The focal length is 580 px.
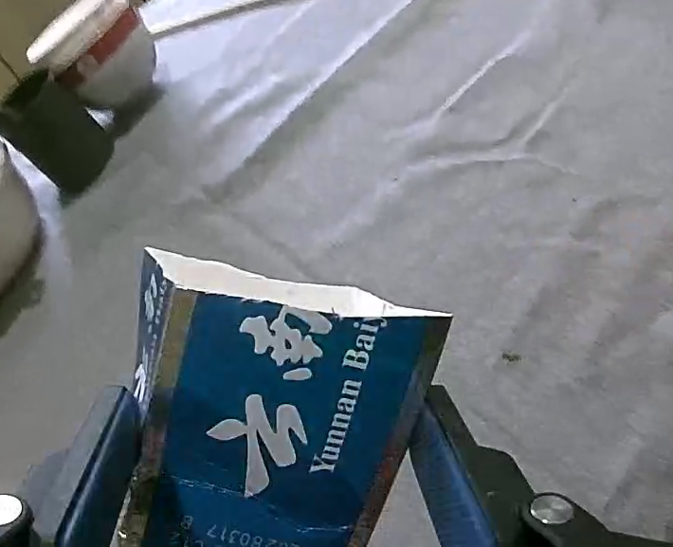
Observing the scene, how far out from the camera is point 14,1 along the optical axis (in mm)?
1242

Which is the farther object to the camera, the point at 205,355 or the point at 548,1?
the point at 548,1

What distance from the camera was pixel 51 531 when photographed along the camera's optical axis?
0.073 metres

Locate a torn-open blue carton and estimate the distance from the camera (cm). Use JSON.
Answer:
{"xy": [278, 414], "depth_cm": 11.5}

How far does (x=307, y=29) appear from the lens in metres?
0.518

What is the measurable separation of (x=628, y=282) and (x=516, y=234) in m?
0.075

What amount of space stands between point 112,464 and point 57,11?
1.579m

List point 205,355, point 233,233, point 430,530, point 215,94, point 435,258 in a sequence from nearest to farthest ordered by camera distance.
point 205,355, point 430,530, point 435,258, point 233,233, point 215,94

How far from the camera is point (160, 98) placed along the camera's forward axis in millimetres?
546

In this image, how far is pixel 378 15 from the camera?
19.36 inches

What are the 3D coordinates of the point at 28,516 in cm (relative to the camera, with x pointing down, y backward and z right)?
(3.8, -7.5, -4.6)

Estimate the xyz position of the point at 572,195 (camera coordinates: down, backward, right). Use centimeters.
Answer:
(-4.6, -33.3, 14.5)

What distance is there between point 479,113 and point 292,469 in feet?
1.092

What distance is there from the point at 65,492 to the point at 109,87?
505 mm

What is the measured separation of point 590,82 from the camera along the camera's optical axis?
0.371 meters

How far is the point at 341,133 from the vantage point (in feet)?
1.406

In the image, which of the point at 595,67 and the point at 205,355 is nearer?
the point at 205,355

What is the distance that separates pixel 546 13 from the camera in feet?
1.374
